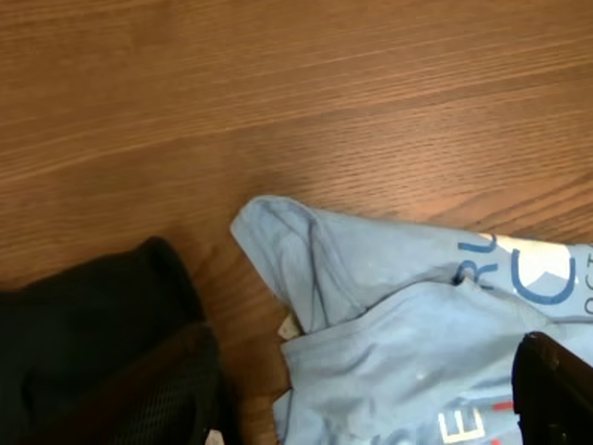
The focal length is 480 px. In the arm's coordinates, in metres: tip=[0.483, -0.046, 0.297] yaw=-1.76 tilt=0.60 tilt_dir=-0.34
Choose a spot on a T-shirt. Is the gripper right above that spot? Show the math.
T-shirt: pixel (416, 298)
Where the gripper would land: (330, 268)
Gap right in the picture ≈ 0.068 m
Gap up in the picture ≈ -0.023 m
Picture right, in the arm's axes = (cos(yaw), sin(yaw)) = (cos(-1.76), sin(-1.76)) = (-0.188, -0.982)
Picture up, in the arm's axes = (-sin(yaw), cos(yaw)) = (0.982, -0.188)
Move = gap right · picture right + gap up · picture up = 0.068 · (-0.188, -0.982) + (-0.023) · (0.982, -0.188) = (-0.035, -0.062) m
New position = tip + move = (0.483, -0.046) + (-0.035, -0.062) = (0.448, -0.108) m
Distance to move = √((-0.035)² + (-0.062)²) = 0.071 m
Lined up (within 0.02 m)? 0.071 ≥ 0.02, so no
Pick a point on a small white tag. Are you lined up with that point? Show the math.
Small white tag: pixel (290, 331)
Where the gripper would land: (330, 268)
Gap right in the picture ≈ -0.031 m
Gap up in the picture ≈ -0.051 m
Picture right, in the arm's axes = (cos(yaw), sin(yaw)) = (cos(-1.76), sin(-1.76)) = (-0.188, -0.982)
Picture up, in the arm's axes = (-sin(yaw), cos(yaw)) = (0.982, -0.188)
Move = gap right · picture right + gap up · picture up = -0.031 · (-0.188, -0.982) + (-0.051) · (0.982, -0.188) = (-0.044, 0.040) m
New position = tip + move = (0.483, -0.046) + (-0.044, 0.040) = (0.439, -0.006) m
Distance to move = √((-0.044)² + 0.040²) = 0.059 m
Lined up (within 0.02 m)? 0.059 ≥ 0.02, so no
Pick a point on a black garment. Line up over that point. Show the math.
Black garment: pixel (20, 349)
Where the gripper would land: (330, 268)
Gap right in the picture ≈ -0.172 m
Gap up in the picture ≈ -0.040 m
Picture right, in the arm's axes = (cos(yaw), sin(yaw)) = (cos(-1.76), sin(-1.76)) = (-0.188, -0.982)
Picture up, in the arm's axes = (-sin(yaw), cos(yaw)) = (0.982, -0.188)
Move = gap right · picture right + gap up · picture up = -0.172 · (-0.188, -0.982) + (-0.040) · (0.982, -0.188) = (-0.007, 0.176) m
New position = tip + move = (0.483, -0.046) + (-0.007, 0.176) = (0.476, 0.130) m
Distance to move = √((-0.007)² + 0.176²) = 0.176 m
Lined up before moving (within 0.02 m)? 0.176 ≥ 0.02, so no
